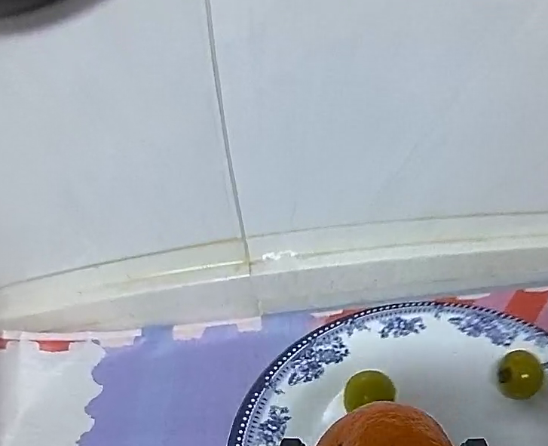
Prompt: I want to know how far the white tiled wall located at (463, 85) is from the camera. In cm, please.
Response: 24.4 cm

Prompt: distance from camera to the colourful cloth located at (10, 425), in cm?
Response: 26.7 cm

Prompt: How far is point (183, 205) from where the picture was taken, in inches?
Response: 11.3 in

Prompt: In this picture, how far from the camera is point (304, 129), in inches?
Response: 10.4 in

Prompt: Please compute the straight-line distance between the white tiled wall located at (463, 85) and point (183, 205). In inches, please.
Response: 7.1 in

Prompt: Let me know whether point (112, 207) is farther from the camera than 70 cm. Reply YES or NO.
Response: NO

